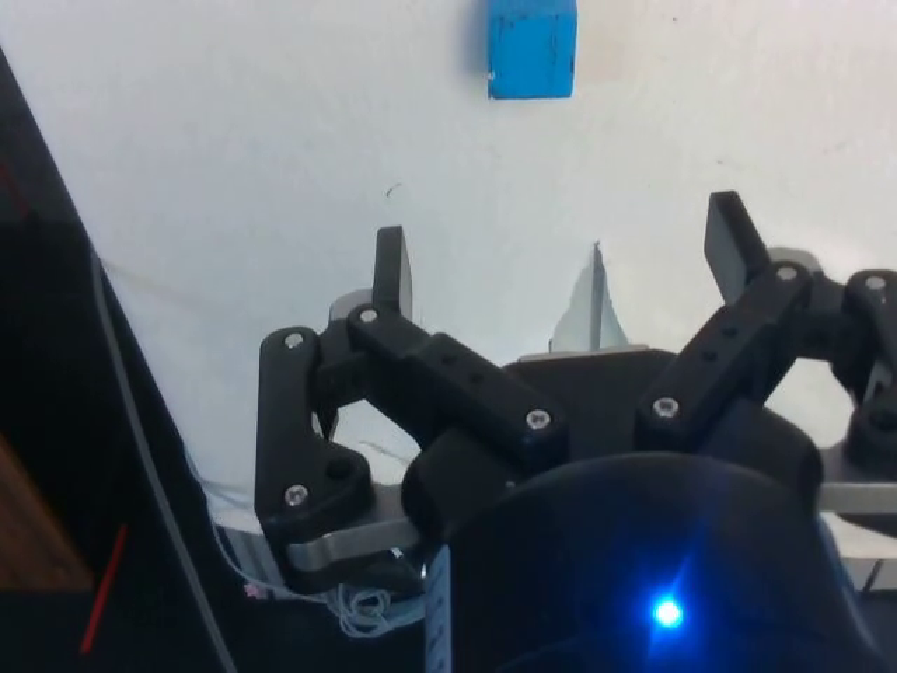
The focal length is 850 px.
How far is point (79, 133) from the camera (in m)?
0.578
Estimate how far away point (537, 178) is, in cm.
59.0
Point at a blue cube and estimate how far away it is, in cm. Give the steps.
Pixel: (531, 46)
Opposite edges: (485, 49), (575, 49)
Size in pixels = 575 - 485 = 90 px
Real size ~ 4.9 cm
Distance from the camera = focal length * real size / size in pixels = 850 * 4.9 / 90 = 46.3 cm
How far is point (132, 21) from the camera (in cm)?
52.4
